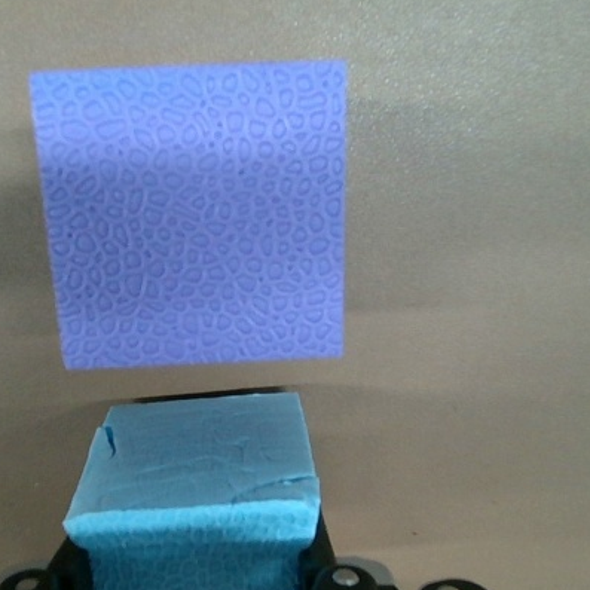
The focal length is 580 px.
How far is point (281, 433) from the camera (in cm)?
16.0
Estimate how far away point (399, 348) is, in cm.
18.7
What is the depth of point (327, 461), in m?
0.198
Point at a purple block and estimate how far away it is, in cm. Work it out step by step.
Location: (193, 180)
Edges: (46, 221), (342, 208)
Size in pixels = √((342 − 46)² + (221 − 208)²) = 296 px
True size ≈ 5.8 cm
Distance from the camera = focal length × true size ÷ size in pixels = 580 × 5.8 ÷ 296 = 11.4 cm
